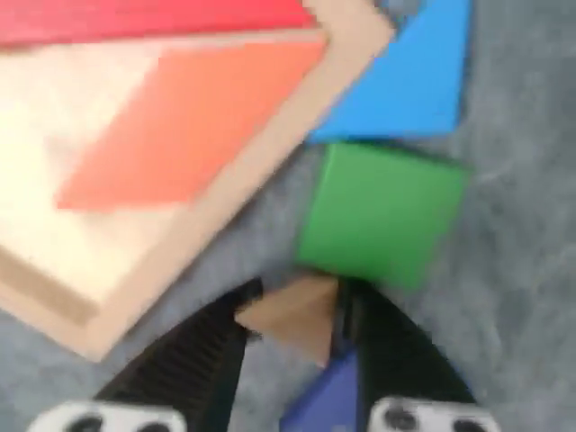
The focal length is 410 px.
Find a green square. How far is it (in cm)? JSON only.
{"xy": [382, 211], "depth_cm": 10.5}
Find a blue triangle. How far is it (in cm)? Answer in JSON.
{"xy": [405, 76], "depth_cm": 9.1}
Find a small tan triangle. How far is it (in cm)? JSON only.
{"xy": [293, 315], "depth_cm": 11.2}
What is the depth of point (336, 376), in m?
0.13
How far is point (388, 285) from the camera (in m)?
0.12
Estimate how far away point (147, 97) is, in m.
0.09
